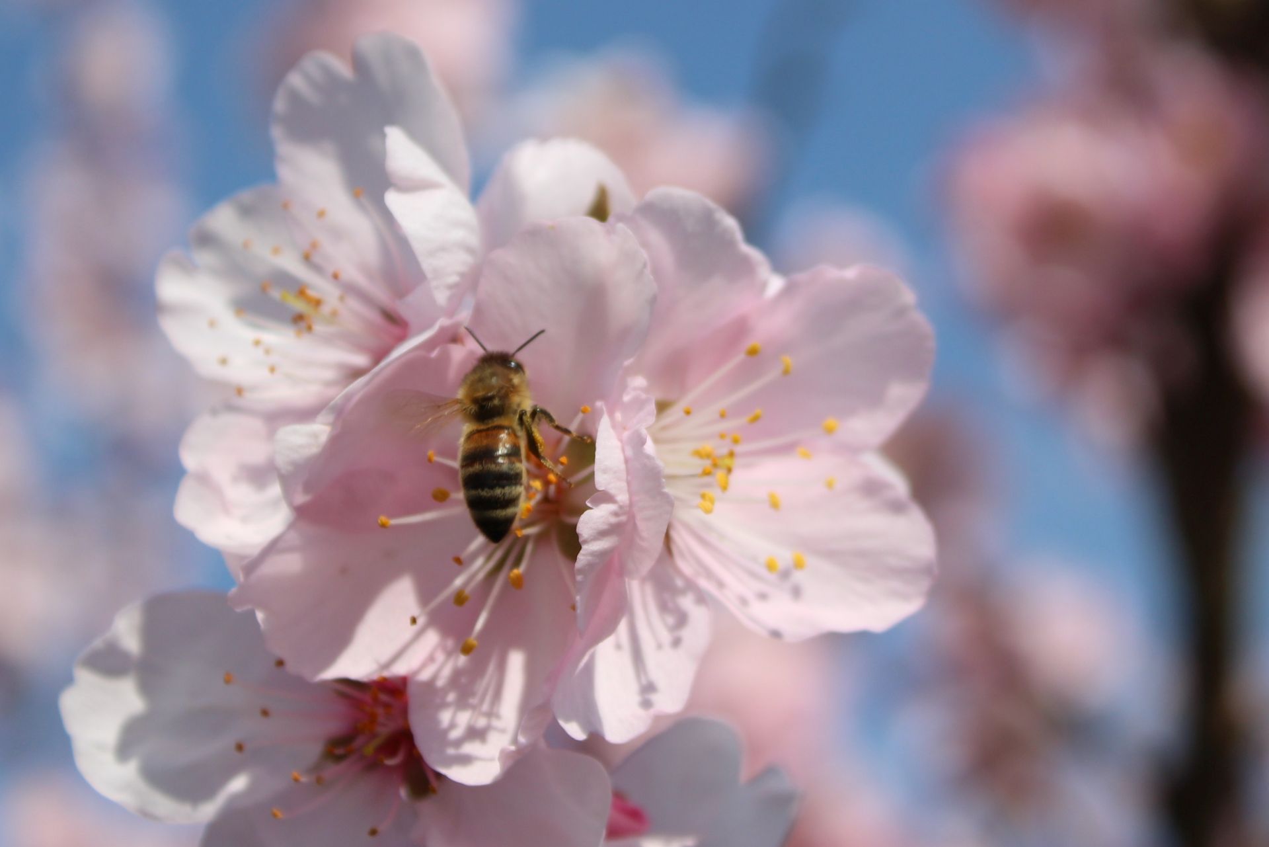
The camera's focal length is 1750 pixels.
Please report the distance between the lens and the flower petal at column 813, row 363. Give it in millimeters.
approx. 121 millimeters
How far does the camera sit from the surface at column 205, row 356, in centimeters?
approx. 12.4 centimeters
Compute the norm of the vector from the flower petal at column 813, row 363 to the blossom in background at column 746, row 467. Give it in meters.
approx. 0.009 meters
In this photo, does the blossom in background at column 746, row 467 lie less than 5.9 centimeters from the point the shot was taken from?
no
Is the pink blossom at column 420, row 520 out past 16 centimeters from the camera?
no
